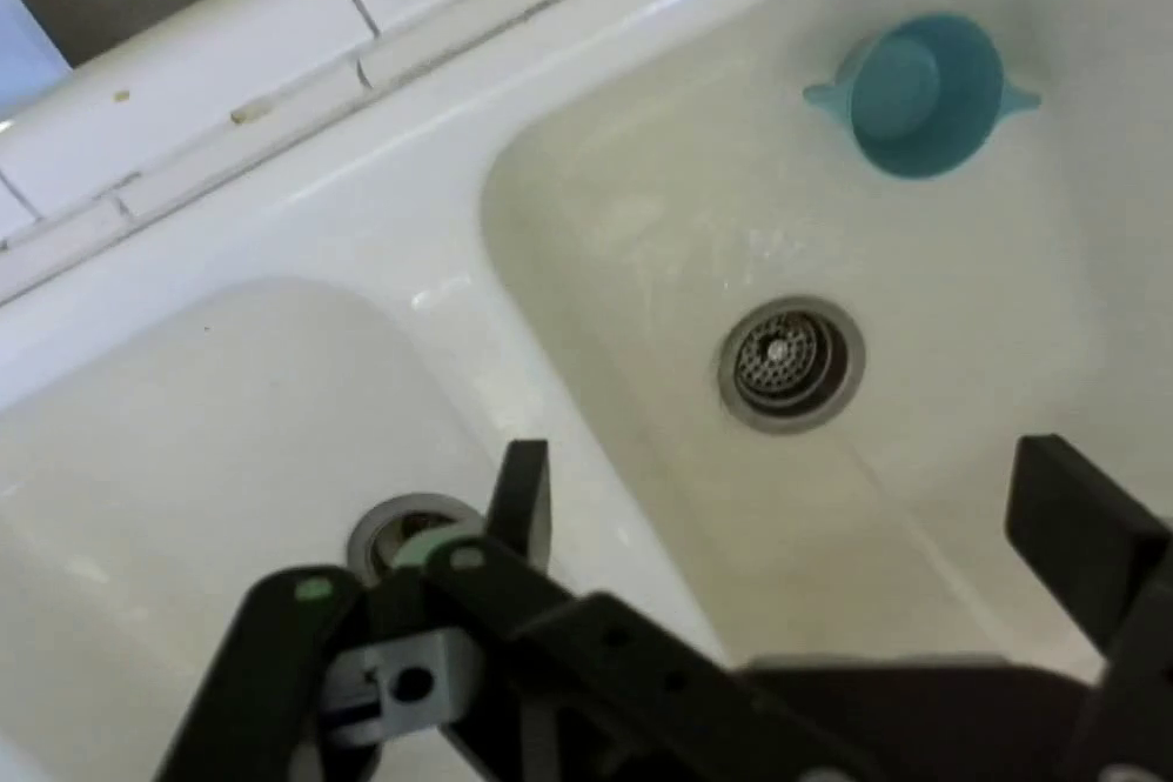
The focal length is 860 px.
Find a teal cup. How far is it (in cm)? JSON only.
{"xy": [918, 99], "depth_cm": 54.1}
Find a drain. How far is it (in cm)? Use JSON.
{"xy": [791, 365], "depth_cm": 63.0}
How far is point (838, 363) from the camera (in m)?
0.632
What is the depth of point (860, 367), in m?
0.636
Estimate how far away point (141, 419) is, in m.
0.588
